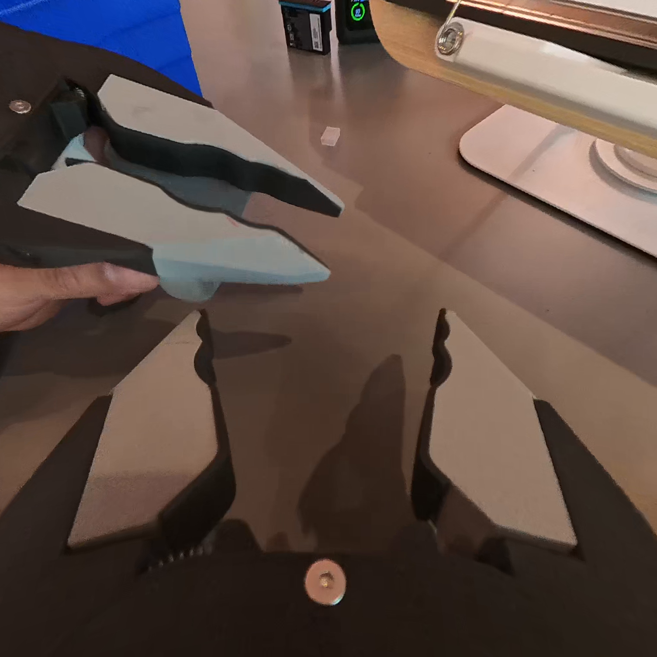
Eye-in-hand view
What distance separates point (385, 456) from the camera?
It's 0.160 metres away.
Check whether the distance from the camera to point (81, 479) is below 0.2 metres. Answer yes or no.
Yes.
